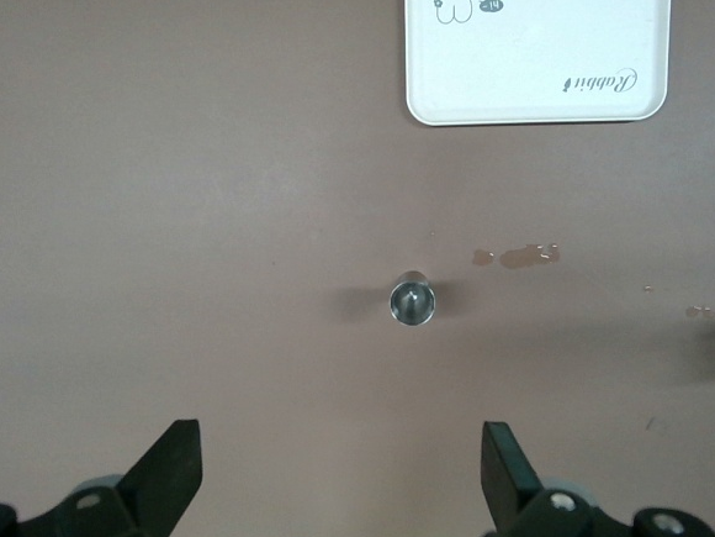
Looking at this photo, what's the depth of pixel column 279, row 464?
about 64.6 centimetres
How far is pixel column 54, row 26 away from pixel column 88, row 3?
about 5.2 centimetres
Is pixel column 105, row 484 in front of pixel column 54, row 26, as seen from the camera? Write 1 for yes and 0 for no.
1
Tell me the distance from the viewpoint to pixel column 470, row 320.
about 60.7 centimetres
